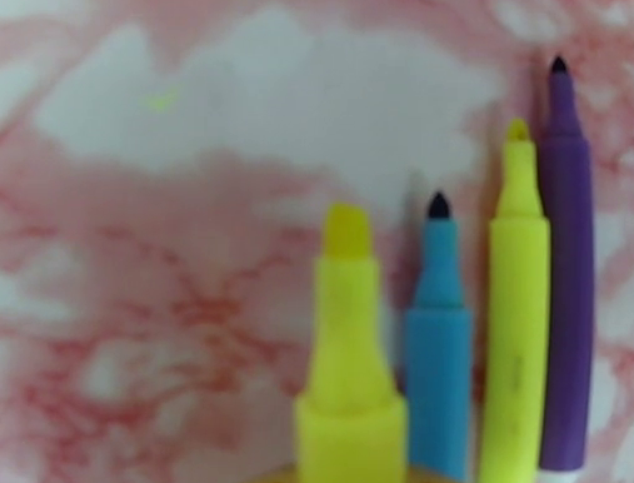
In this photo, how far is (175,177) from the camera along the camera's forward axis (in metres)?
0.10

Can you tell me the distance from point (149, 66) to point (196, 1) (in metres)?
0.02

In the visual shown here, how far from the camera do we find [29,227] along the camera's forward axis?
9.0cm

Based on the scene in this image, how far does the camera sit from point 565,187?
0.12 metres

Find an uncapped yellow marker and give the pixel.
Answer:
(348, 378)

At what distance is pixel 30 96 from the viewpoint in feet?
0.29

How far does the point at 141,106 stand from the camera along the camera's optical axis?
0.10m

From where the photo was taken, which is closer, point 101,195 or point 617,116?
point 101,195

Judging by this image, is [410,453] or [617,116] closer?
[410,453]

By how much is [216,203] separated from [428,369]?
57 millimetres

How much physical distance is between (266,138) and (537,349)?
80 millimetres

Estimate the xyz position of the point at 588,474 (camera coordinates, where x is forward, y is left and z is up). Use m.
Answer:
(0.145, -0.090, -0.080)

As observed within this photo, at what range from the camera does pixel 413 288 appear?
0.12 metres

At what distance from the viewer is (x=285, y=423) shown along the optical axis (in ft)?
0.35

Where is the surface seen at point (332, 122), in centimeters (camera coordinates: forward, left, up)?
(11.3, -0.3, 2.6)

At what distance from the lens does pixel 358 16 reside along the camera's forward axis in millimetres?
115

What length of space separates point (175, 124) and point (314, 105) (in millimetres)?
30
